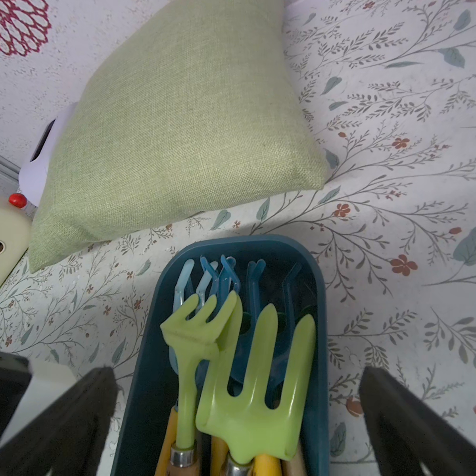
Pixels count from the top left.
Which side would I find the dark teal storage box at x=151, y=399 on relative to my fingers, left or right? left
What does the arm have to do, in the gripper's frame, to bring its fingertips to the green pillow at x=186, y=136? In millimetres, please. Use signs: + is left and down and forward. (53, -50, 215)
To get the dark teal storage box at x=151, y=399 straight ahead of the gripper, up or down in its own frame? down
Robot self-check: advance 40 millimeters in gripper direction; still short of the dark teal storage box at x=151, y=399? Yes
